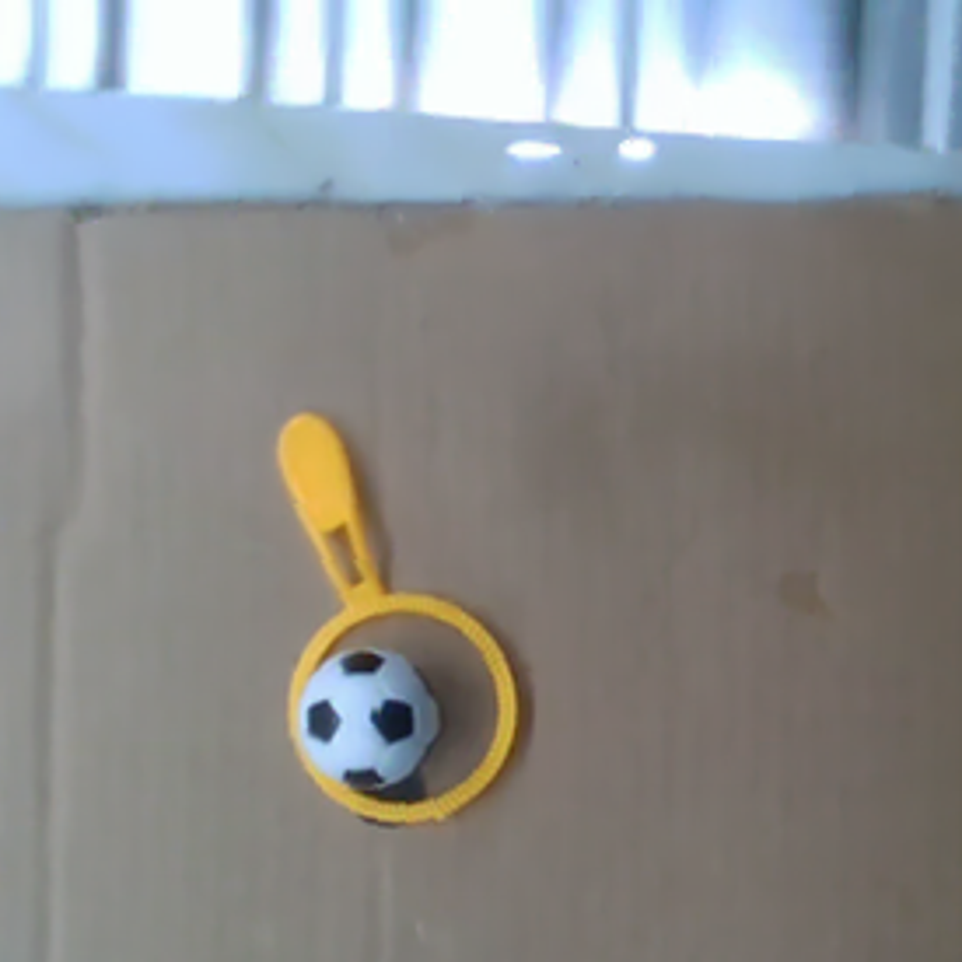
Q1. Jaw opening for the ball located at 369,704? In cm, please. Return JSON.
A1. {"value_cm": 3.3}

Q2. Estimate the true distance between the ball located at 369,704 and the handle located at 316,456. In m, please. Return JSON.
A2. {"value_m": 0.073}

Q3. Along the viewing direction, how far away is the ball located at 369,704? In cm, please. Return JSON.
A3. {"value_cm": 38.4}

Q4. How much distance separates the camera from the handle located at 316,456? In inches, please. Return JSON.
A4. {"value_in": 16.3}

